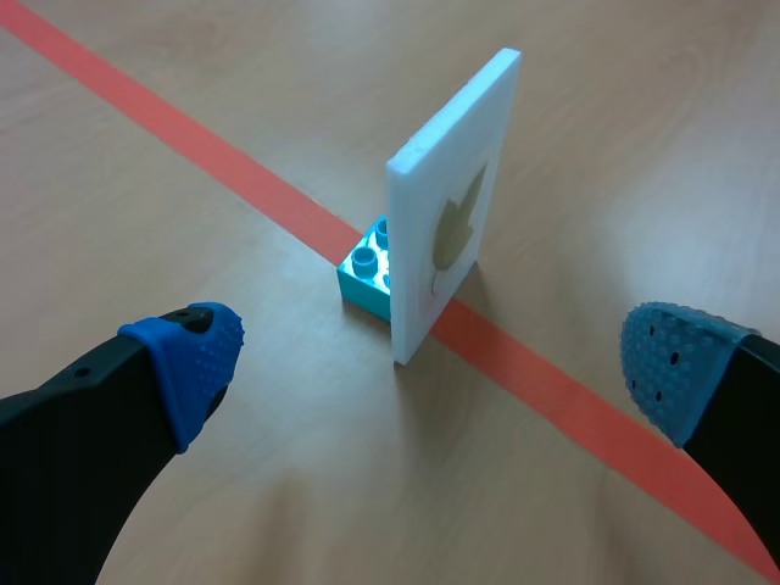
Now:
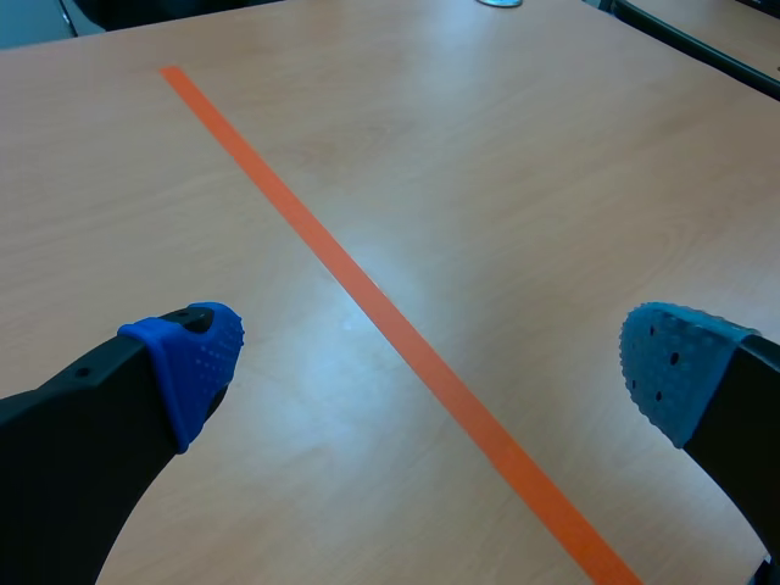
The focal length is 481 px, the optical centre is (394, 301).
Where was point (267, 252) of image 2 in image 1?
[140, 192]
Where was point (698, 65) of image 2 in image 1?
out of view
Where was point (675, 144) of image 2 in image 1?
out of view
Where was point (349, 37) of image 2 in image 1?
out of view
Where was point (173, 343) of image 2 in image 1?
on the gripper
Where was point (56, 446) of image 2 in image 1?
on the gripper
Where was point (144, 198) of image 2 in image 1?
out of view
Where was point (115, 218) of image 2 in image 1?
out of view
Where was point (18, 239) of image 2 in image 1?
out of view
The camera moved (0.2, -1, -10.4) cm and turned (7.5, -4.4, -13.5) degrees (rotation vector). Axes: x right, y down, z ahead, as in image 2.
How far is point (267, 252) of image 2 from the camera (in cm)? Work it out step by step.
In image 1: (140, 192)
Lens distortion: small
Without the rotation = (140, 192) rotated by (-7.5, 4.4, 13.5) degrees = (214, 210)
Shift in x = 214 - 267 = -53 px
Pixels from centre = 214 - 394 = -180 px
Depth = (focal length * move right - pixels from centre * move ahead) / shift = (481 * 0.2 - (-180) * (-10.4)) / (-53) = (96.2 - 1872) / (-53) = -1775.8 / (-53) = 33.5 cm
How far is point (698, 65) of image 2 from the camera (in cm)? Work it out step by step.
In image 1: out of view, so can't triangulate
Estimated depth: about 56.1 cm
